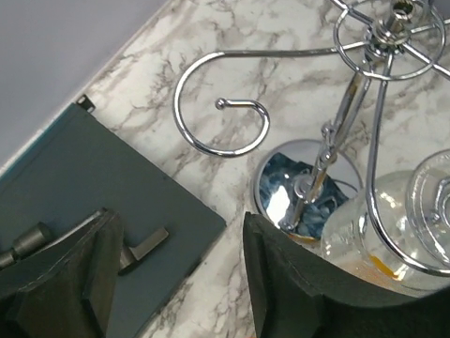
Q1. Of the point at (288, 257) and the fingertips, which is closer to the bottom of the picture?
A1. the point at (288, 257)

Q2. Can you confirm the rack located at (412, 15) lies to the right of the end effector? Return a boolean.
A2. true

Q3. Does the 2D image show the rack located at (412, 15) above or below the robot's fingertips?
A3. above

